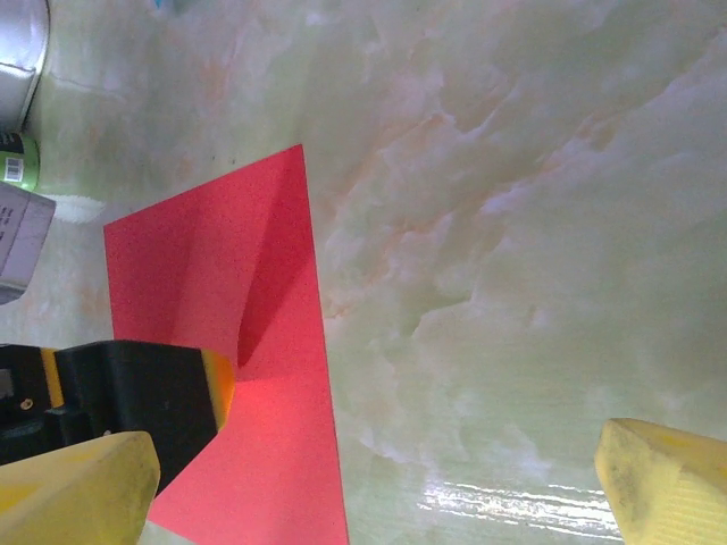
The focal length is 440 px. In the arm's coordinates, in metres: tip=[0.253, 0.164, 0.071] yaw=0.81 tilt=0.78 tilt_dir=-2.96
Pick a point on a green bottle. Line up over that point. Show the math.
Green bottle: pixel (18, 148)
Where the gripper would land: (492, 384)
Offset right in the picture ~ -0.393 m
Offset up in the picture ~ 0.145 m
Picture right, in the arm's axes = (cos(yaw), sin(yaw)) = (cos(0.81), sin(0.81)) = (0.689, 0.724)
Picture up, in the arm's axes = (-sin(yaw), cos(yaw)) = (-0.724, 0.689)
Move = offset right * picture right + offset up * picture up = -0.393 * (0.689, 0.724) + 0.145 * (-0.724, 0.689) = (-0.376, -0.185) m
New position = tip + move = (0.253, 0.164) + (-0.376, -0.185) = (-0.123, -0.021) m
Length of the move = sqrt((-0.376)**2 + (-0.185)**2) = 0.419 m
Already lined up (within 0.02 m)? 0.419 >= 0.02, so no
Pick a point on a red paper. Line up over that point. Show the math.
Red paper: pixel (212, 266)
Where the gripper would land: (492, 384)
Offset right in the picture ~ -0.147 m
Offset up in the picture ~ 0.041 m
Picture right, in the arm's axes = (cos(yaw), sin(yaw)) = (cos(0.81), sin(0.81)) = (0.689, 0.724)
Picture up, in the arm's axes = (-sin(yaw), cos(yaw)) = (-0.724, 0.689)
Move = offset right * picture right + offset up * picture up = -0.147 * (0.689, 0.724) + 0.041 * (-0.724, 0.689) = (-0.131, -0.078) m
New position = tip + move = (0.253, 0.164) + (-0.131, -0.078) = (0.122, 0.086) m
Length of the move = sqrt((-0.131)**2 + (-0.078)**2) = 0.152 m
Already lined up (within 0.02 m)? 0.152 >= 0.02, so no
